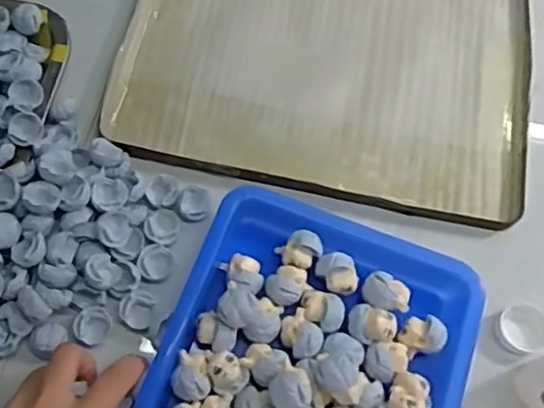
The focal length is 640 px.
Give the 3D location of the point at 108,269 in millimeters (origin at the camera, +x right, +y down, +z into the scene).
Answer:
(-106, 42, 402)

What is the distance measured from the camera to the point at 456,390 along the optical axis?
15.60 inches

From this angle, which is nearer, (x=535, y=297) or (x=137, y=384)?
(x=137, y=384)

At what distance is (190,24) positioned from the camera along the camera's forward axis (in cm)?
49.2

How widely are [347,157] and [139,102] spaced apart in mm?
157

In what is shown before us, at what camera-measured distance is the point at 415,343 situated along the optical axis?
40.7 centimetres

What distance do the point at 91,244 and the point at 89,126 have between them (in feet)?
0.309

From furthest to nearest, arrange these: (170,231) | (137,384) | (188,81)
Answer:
(188,81) → (170,231) → (137,384)

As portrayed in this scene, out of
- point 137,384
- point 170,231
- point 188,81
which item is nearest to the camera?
point 137,384

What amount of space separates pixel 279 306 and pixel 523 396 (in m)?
0.155

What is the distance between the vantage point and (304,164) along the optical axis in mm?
462

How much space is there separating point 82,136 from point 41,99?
0.040 metres

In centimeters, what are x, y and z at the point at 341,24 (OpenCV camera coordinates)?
(5.2, -14.2, 51.0)

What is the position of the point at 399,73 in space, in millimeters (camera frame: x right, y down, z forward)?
(94, -100, 497)

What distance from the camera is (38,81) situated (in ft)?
1.451

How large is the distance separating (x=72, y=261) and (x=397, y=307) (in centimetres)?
20.7

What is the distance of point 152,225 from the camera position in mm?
425

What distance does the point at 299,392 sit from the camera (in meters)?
0.366

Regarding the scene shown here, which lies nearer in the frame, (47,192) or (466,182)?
(47,192)

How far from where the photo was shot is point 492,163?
0.473 m

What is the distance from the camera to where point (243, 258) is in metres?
0.414

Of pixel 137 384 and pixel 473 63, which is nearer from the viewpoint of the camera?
pixel 137 384

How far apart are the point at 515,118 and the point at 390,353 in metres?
0.203
